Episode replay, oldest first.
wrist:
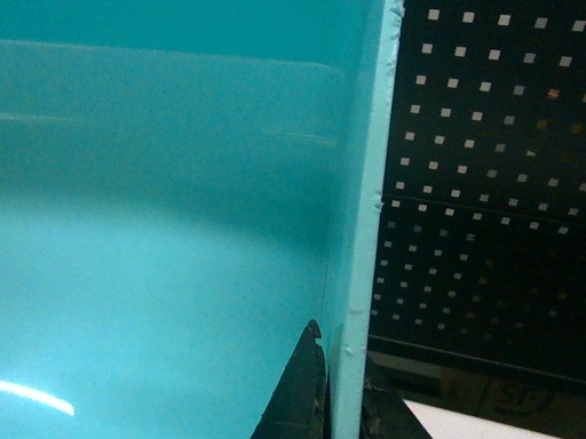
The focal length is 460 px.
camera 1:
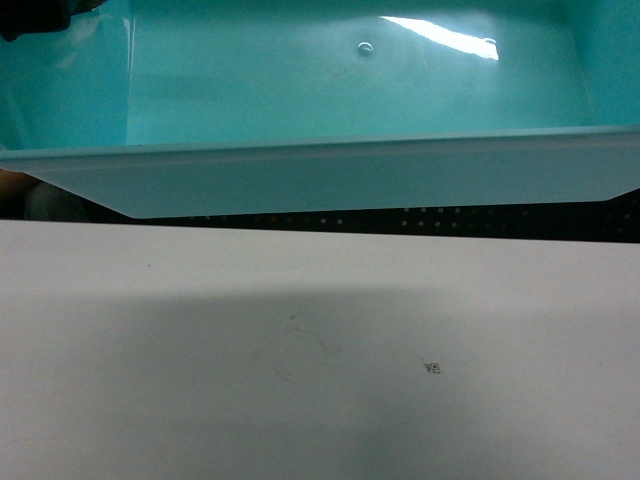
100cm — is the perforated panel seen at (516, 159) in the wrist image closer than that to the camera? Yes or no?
yes
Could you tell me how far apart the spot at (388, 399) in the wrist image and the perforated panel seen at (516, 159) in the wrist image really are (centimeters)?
about 57.5cm
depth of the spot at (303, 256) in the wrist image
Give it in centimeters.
about 17.3cm
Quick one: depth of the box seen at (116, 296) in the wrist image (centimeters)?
about 17.6cm
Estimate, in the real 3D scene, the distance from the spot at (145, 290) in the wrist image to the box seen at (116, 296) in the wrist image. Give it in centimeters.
about 1.2cm
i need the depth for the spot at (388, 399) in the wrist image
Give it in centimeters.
about 7.6cm
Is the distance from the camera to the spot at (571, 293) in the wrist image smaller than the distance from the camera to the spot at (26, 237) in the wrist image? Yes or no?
no
